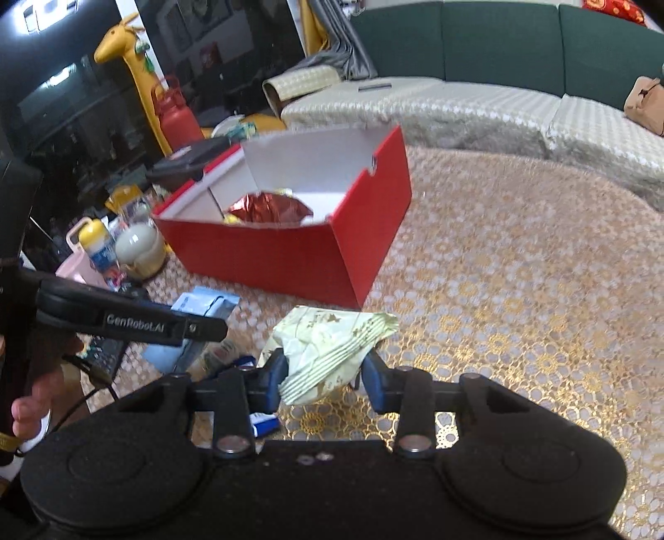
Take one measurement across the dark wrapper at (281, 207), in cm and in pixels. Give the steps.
Physical size ≈ 11.1 cm
Opposite edges: (230, 206), (310, 208)
Size in pixels = √((310 − 230)² + (208 − 206)²) = 80 px
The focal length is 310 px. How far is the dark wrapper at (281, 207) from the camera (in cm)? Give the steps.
Depth = focal length × physical size / size in pixels = 310 × 11.1 / 80 = 43.0 cm
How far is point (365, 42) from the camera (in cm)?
140.0
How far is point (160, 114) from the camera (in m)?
0.649
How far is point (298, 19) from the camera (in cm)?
143.9
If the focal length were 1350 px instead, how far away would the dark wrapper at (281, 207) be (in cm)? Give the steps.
Depth = focal length × physical size / size in pixels = 1350 × 11.1 / 80 = 187.3 cm
